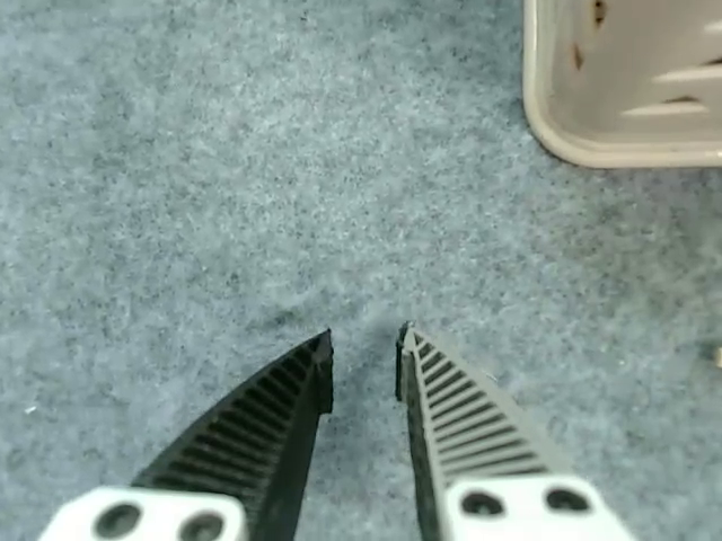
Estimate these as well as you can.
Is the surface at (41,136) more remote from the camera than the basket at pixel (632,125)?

Yes.

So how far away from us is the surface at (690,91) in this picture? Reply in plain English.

Roughly 0.086 m.

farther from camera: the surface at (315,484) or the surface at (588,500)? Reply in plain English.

The surface at (315,484) is farther.

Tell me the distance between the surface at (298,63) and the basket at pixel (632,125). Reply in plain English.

Roughly 0.083 m in a straight line.

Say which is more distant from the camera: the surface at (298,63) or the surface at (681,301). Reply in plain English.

the surface at (298,63)

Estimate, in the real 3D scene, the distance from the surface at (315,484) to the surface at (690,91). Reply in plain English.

Roughly 0.114 m in a straight line.

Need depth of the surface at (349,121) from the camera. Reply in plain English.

About 0.133 m from the camera.

